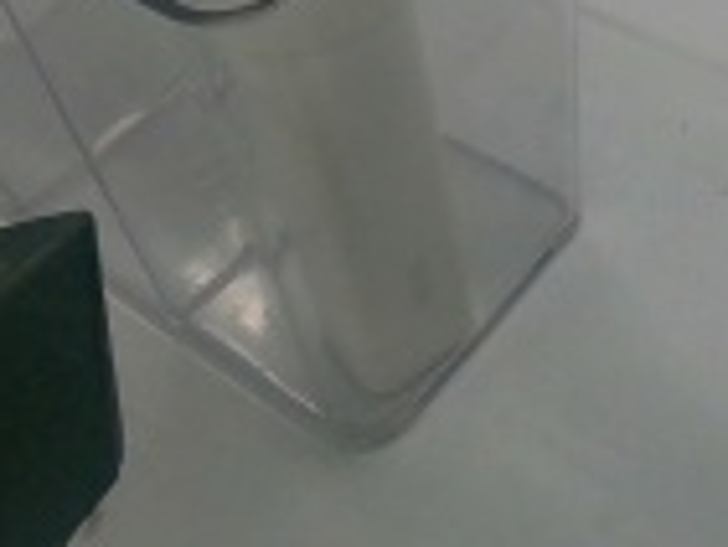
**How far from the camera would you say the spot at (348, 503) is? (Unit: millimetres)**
~170 mm

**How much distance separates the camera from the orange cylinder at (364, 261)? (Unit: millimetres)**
no orange cylinder in view

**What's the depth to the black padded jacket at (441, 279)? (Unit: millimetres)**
black padded jacket not visible

